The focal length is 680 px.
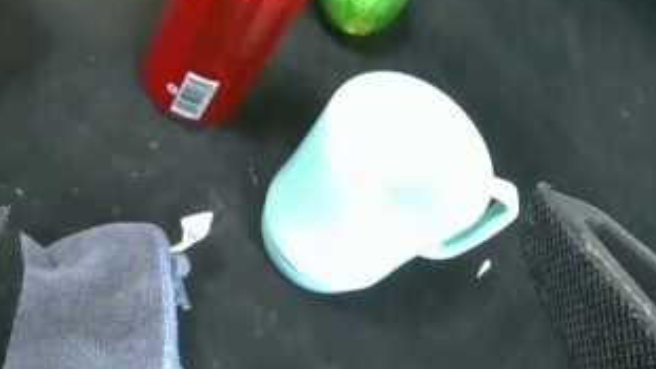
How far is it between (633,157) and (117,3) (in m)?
0.372

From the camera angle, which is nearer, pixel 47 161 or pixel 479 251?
pixel 47 161

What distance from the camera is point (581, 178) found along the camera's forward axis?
1.602ft

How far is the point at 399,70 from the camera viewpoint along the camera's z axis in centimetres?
46.1

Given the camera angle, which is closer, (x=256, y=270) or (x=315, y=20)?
(x=256, y=270)

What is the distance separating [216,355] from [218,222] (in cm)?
6.9

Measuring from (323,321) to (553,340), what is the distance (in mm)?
146

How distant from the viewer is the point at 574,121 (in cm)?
51.5

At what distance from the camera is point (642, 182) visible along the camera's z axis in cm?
51.6

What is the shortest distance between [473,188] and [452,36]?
224 mm

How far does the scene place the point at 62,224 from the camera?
0.300 m

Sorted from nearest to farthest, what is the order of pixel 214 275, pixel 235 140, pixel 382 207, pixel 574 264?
pixel 574 264 → pixel 382 207 → pixel 214 275 → pixel 235 140

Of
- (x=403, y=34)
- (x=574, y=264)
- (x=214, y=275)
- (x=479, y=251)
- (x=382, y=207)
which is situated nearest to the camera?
(x=574, y=264)

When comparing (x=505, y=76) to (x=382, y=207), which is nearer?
(x=382, y=207)

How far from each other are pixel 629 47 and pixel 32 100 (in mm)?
467

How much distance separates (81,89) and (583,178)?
0.333m

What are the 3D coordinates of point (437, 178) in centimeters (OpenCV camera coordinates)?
(4.5, -0.2, 30.3)

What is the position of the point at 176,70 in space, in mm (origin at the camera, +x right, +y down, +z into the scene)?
(-74, -55, 330)

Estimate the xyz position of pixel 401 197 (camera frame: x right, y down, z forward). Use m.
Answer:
(0.030, 0.006, 0.296)

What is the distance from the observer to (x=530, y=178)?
0.467 meters

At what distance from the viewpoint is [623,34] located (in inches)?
23.40

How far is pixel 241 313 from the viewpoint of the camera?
12.75 inches

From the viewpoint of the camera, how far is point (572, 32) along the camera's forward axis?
0.566 meters
